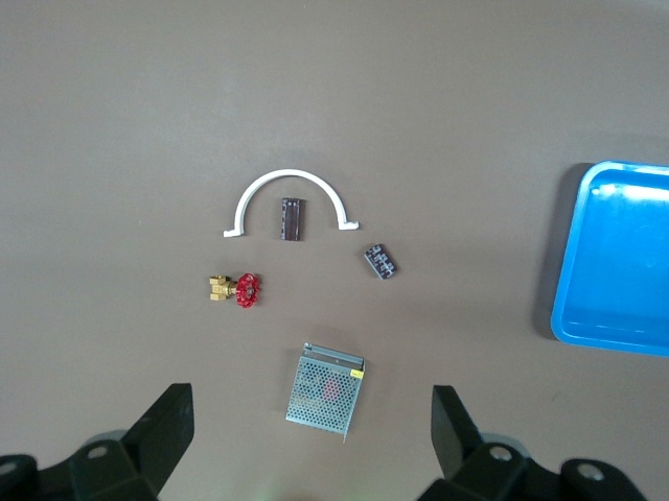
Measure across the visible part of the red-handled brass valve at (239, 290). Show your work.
Real span ≈ 7.4 cm
Endpoints: (211, 290), (259, 290)
Span in the image = 259 - 211 = 48 px
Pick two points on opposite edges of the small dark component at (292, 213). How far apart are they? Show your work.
Real span ≈ 6.1 cm
Endpoints: (291, 240), (293, 199)
Span in the image = √((293 - 291)² + (240 - 199)²) = 41 px
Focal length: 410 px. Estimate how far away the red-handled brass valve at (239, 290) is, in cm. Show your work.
Depth = focal length · real span / span in the image = 410 · 7.4 / 48 = 63.2 cm
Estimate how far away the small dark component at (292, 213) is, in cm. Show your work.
Depth = focal length · real span / span in the image = 410 · 6.1 / 41 = 61.0 cm
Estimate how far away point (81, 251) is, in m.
0.644
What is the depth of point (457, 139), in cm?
57.9
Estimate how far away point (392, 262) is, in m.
0.598
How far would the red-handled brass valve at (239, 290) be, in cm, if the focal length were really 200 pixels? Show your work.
Depth = focal length · real span / span in the image = 200 · 7.4 / 48 = 30.8 cm
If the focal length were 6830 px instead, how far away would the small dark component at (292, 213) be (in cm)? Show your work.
Depth = focal length · real span / span in the image = 6830 · 6.1 / 41 = 1016.2 cm
